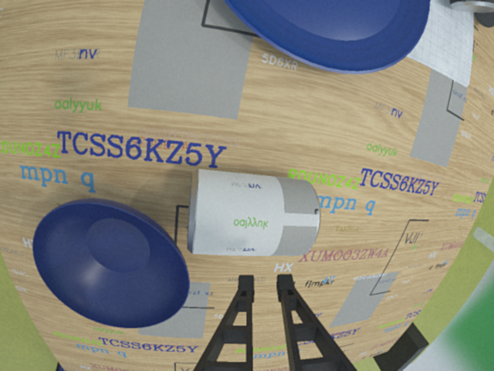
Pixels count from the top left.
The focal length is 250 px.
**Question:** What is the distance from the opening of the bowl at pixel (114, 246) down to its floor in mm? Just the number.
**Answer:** 51

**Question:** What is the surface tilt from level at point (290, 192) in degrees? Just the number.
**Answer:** 64

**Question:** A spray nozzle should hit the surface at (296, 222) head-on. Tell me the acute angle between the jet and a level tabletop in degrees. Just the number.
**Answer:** 68

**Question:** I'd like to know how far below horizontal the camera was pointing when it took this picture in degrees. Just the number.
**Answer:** 64

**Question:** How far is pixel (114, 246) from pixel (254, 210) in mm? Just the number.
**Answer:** 172

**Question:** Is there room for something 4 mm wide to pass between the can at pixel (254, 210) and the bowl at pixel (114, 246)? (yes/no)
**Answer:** yes

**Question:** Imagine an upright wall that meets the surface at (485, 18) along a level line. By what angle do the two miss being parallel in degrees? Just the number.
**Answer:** 0

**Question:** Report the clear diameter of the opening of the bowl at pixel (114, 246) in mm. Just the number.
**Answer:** 165

